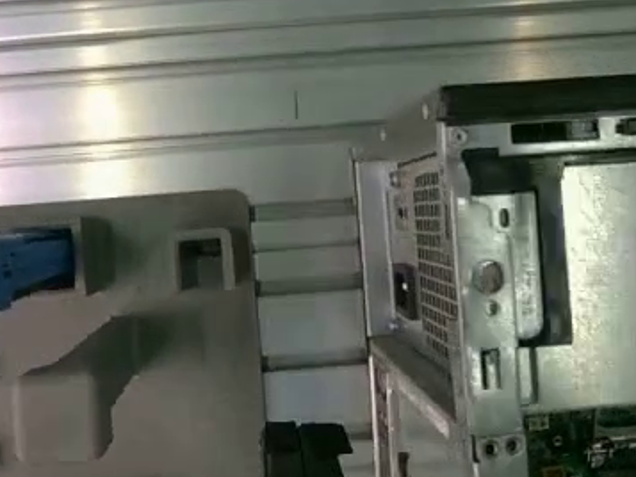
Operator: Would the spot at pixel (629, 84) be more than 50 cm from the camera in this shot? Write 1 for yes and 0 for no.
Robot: 0
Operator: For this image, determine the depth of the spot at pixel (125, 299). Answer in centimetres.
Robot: I'd estimate 36.1 cm.
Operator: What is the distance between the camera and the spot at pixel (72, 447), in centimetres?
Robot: It's roughly 22.4 cm from the lens.
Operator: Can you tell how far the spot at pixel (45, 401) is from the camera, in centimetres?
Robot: It's 22.3 cm away.
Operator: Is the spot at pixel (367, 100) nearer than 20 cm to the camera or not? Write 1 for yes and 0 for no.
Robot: 0
